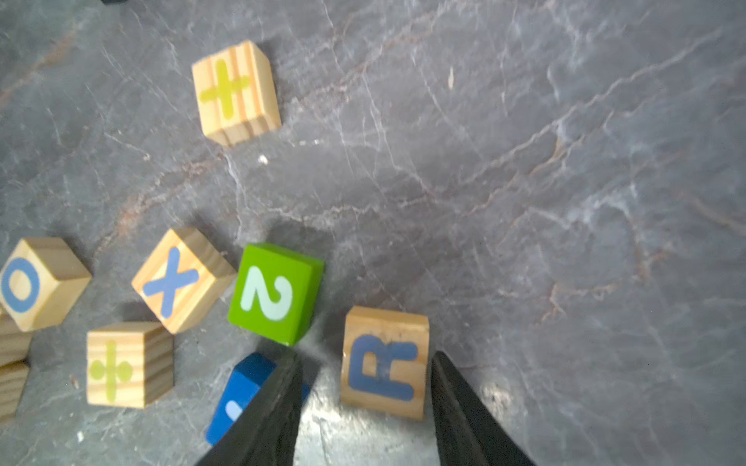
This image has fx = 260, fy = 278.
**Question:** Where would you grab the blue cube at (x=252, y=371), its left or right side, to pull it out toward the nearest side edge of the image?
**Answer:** Left.

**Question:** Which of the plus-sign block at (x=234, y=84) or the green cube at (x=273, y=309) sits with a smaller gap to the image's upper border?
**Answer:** The plus-sign block.

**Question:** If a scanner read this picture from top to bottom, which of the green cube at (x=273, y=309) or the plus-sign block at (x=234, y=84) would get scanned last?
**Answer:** The green cube.

